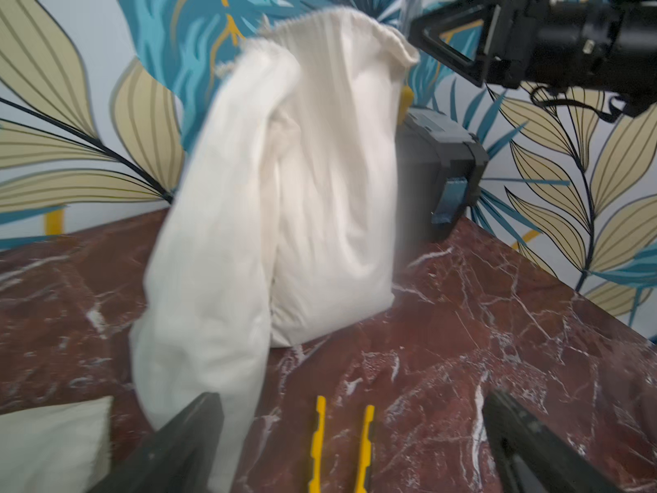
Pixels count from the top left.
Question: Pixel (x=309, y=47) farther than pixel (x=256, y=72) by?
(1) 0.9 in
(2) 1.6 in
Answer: 2

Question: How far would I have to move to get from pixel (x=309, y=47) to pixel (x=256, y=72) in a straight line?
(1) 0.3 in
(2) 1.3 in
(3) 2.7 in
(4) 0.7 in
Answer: 3

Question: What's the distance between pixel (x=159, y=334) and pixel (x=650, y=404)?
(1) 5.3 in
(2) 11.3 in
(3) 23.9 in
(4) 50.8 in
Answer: 3

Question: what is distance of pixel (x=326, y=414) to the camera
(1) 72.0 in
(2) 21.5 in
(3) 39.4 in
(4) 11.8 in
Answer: 4

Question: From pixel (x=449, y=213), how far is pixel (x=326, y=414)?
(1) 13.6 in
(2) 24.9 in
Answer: 1

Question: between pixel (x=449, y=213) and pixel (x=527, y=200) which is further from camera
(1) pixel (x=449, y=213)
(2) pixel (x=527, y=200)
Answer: 2

